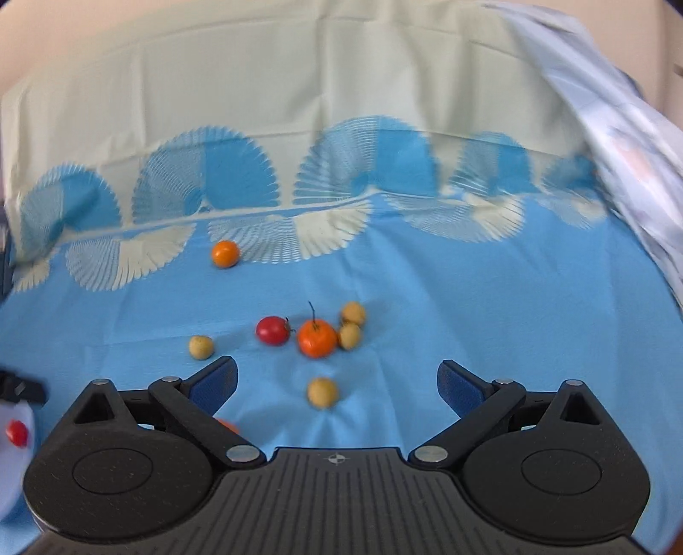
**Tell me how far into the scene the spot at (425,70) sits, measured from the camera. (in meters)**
0.462

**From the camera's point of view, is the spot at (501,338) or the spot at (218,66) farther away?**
spot at (218,66)

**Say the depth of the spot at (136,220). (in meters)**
0.484

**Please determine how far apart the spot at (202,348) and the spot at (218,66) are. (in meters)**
0.443

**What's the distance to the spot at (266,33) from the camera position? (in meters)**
0.398

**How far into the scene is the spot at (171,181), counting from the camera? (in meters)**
0.473

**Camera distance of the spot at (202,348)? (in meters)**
0.293

